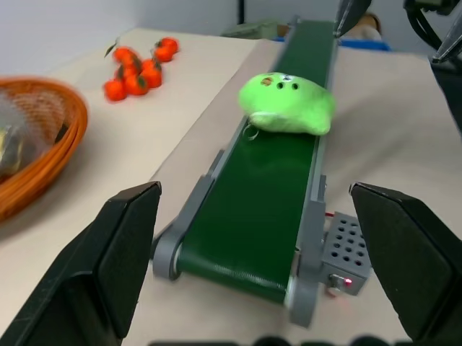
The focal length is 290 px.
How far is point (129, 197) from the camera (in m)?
0.079
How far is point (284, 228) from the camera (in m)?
0.213
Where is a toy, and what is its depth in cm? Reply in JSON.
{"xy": [286, 104], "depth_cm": 27.4}
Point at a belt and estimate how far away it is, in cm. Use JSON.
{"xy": [252, 217], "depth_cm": 22.3}
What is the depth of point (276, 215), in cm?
22.3
